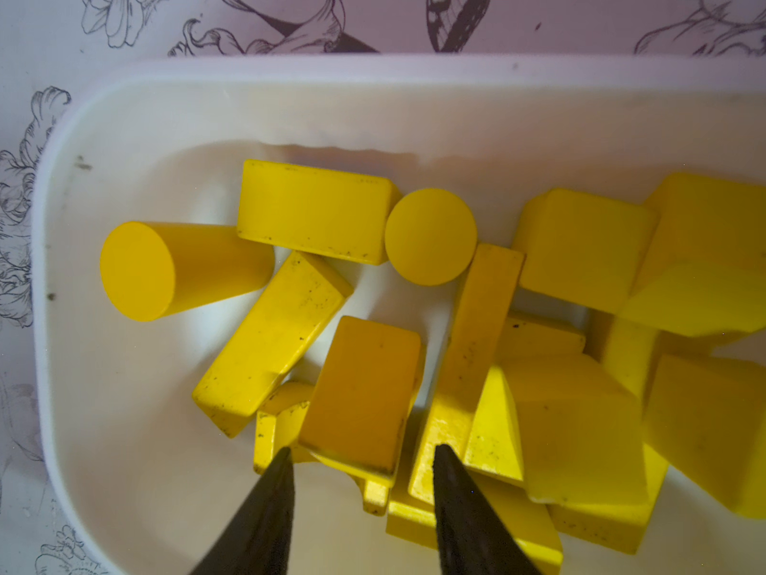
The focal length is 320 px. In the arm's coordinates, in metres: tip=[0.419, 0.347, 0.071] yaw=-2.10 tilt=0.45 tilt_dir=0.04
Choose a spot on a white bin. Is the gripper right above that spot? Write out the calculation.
White bin: at (45, 298)
Spot straight below the gripper: (364, 466)
Offset right in the image ≈ -0.109 m
Offset up in the image ≈ 0.043 m
Image right, in the arm's axes = (cos(yaw), sin(yaw)) = (cos(-2.10), sin(-2.10)) = (-0.505, -0.863)
Image up, in the arm's axes = (-sin(yaw), cos(yaw)) = (0.863, -0.505)
Move = offset right × image right + offset up × image up = -0.109 × (-0.505, -0.863) + 0.043 × (0.863, -0.505) = (0.092, 0.072) m
Goal = tip + move = (0.419, 0.347) + (0.092, 0.072) = (0.511, 0.419) m
Distance to move = √(0.092² + 0.072²) = 0.117 m
Lined up (within 0.02 m)? 0.117 ≥ 0.02, so no
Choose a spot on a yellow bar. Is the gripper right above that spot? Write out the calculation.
Yellow bar: at (359, 393)
Spot straight below the gripper: (364, 466)
Offset right in the image ≈ -0.004 m
Offset up in the image ≈ 0.019 m
Image right, in the arm's axes = (cos(yaw), sin(yaw)) = (cos(-2.10), sin(-2.10)) = (-0.505, -0.863)
Image up, in the arm's axes = (-sin(yaw), cos(yaw)) = (0.863, -0.505)
Move = offset right × image right + offset up × image up = -0.004 × (-0.505, -0.863) + 0.019 × (0.863, -0.505) = (0.018, -0.006) m
Goal = tip + move = (0.419, 0.347) + (0.018, -0.006) = (0.437, 0.341) m
Distance to move = √(0.018² + (-0.006)²) = 0.019 m
Lined up (within 0.02 m)? 0.019 < 0.02, so yes
